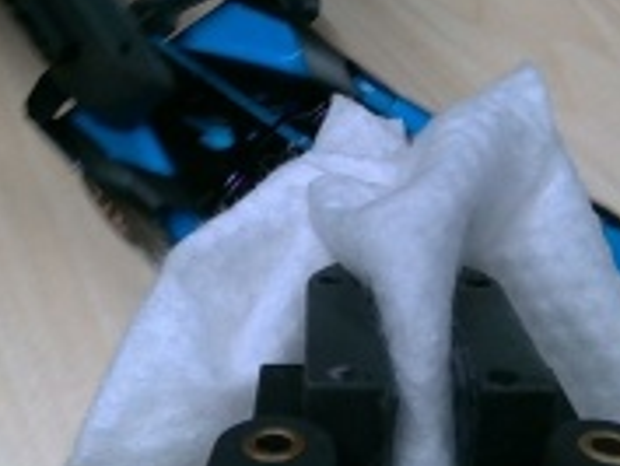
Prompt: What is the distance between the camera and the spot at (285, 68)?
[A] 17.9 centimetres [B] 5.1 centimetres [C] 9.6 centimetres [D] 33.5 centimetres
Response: [A] 17.9 centimetres

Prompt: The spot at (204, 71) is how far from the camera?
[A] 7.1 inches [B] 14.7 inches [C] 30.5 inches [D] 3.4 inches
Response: [A] 7.1 inches

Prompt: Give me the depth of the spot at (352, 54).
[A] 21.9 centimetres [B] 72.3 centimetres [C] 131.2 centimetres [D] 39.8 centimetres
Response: [A] 21.9 centimetres

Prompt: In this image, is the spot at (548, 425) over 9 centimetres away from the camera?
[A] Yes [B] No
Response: [B] No

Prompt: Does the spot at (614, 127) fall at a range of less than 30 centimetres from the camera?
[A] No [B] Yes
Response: [B] Yes

